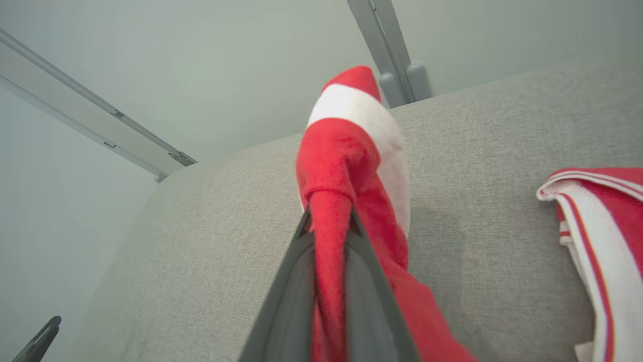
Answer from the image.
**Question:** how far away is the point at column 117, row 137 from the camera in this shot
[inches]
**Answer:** about 36.1 in

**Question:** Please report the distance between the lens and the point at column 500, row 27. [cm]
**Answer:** about 42.6 cm

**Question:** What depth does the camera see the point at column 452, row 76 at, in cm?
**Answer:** about 52.6 cm

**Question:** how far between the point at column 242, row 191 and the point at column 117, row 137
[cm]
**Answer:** about 90.5 cm

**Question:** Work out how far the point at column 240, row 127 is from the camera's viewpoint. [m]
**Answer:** about 0.840 m

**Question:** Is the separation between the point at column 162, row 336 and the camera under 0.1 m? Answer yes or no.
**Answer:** no

